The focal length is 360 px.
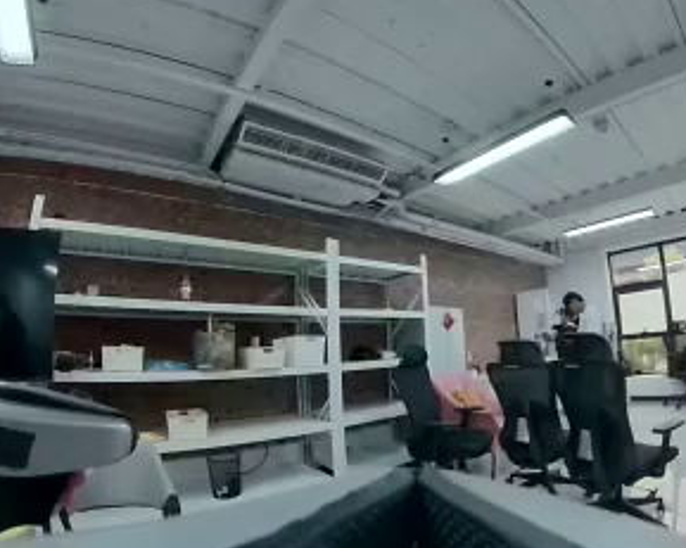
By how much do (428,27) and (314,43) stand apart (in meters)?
0.684

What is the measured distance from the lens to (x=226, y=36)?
1.943 m

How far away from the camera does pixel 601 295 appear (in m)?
4.517

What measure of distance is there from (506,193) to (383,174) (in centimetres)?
179.3

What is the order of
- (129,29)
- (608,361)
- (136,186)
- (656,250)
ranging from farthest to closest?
(656,250) > (136,186) > (129,29) > (608,361)

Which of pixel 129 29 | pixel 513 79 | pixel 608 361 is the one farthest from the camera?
pixel 513 79

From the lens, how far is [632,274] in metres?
4.188

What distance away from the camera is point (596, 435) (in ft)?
4.579

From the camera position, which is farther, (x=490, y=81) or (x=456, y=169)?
(x=456, y=169)

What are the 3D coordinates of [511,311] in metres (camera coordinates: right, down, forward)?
(2.526, 0.569, 4.982)

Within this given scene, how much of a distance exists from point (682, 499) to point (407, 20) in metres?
3.397

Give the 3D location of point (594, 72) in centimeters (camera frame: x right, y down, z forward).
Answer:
(165.2, -143.7, 190.2)

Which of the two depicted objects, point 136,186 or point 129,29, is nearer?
point 129,29

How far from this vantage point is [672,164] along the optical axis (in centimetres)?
277.4

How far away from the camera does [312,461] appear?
116.07 inches

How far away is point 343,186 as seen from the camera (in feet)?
10.459

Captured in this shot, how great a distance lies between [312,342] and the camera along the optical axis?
8.542 feet

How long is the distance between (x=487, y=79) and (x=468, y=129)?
0.621 m

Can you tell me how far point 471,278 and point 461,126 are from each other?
7.879 feet

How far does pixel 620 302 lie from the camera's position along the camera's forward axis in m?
4.316

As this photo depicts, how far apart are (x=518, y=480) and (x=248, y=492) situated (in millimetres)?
1995

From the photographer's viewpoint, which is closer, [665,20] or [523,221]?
[665,20]

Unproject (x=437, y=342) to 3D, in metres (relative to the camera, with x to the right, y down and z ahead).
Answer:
(0.885, 0.654, 3.258)
